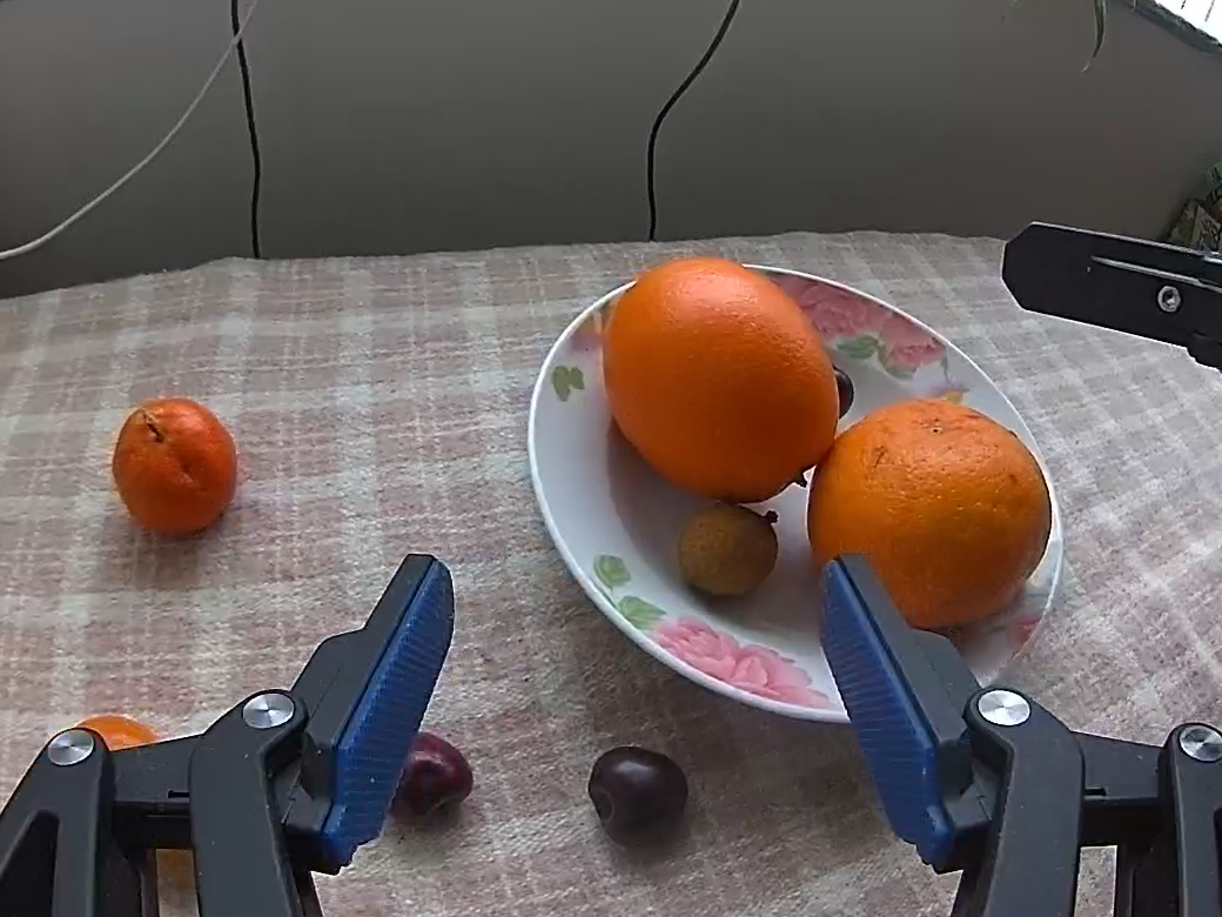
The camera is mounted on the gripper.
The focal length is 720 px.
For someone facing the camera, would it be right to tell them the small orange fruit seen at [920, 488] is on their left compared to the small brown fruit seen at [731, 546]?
yes
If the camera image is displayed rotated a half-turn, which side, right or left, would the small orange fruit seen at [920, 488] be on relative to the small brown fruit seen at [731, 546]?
left
